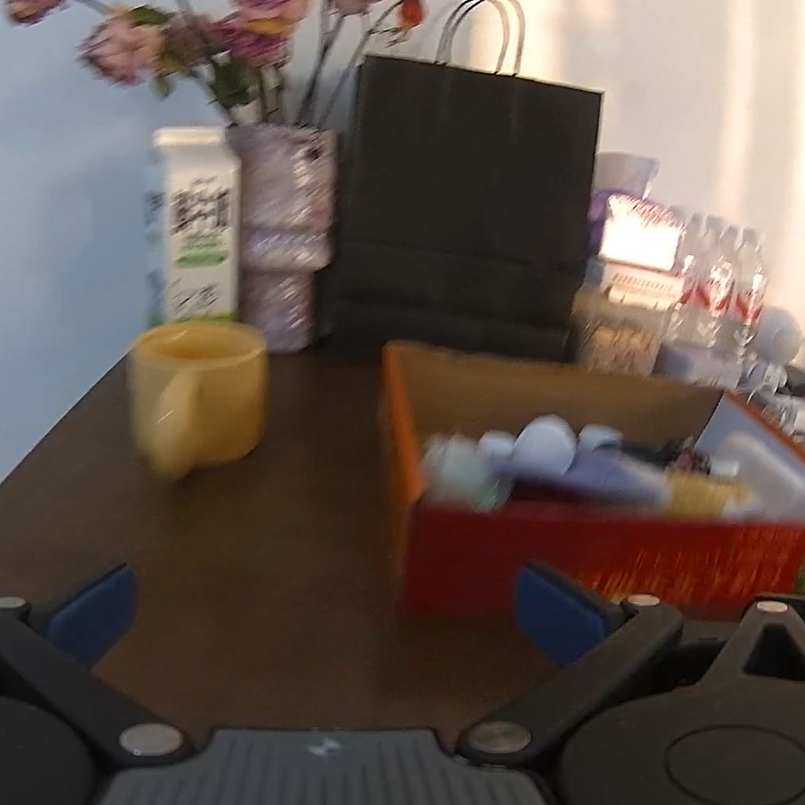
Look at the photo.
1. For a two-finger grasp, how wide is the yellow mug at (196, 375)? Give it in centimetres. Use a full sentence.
Measured across, the yellow mug at (196, 375) comes to 9.8 centimetres.
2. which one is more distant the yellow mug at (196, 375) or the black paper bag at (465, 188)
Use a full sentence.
Given the yellow mug at (196, 375) and the black paper bag at (465, 188), the farther one from the lens is the black paper bag.
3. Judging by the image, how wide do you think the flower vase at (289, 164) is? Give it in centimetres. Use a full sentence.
The physical width of the flower vase at (289, 164) comes out to 9.2 centimetres.
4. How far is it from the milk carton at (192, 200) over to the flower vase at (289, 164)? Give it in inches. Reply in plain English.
Straight-line distance, the milk carton at (192, 200) to the flower vase at (289, 164): 4.1 inches.
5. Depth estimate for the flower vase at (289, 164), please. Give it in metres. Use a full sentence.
The flower vase at (289, 164) has a depth from the camera of 0.547 metres.
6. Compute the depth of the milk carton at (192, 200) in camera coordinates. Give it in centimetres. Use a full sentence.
In camera coordinates, the milk carton at (192, 200) has a depth of 51.9 centimetres.
